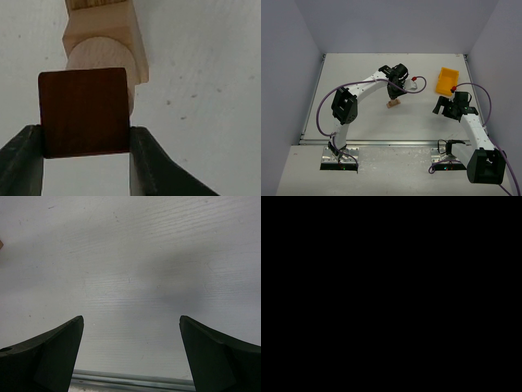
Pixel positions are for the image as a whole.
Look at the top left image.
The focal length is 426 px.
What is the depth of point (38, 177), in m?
0.140
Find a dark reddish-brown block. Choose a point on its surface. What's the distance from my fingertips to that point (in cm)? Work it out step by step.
Where the fingertips would meet: at (82, 156), depth ≈ 14.8 cm
Dark reddish-brown block: at (86, 111), depth ≈ 14.8 cm
Ahead = object depth - fingertip depth = 14.8 - 14.8 = 0.0 cm
Right of the fingertips ≈ 0.1 cm
Down from the fingertips ≈ -1.6 cm
Straight-line distance = √(ahead² + right² + down²) = √(0.0² + 0.1² + (-1.6)²) = 1.6 cm
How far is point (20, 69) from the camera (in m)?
0.271
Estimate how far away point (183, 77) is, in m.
0.266
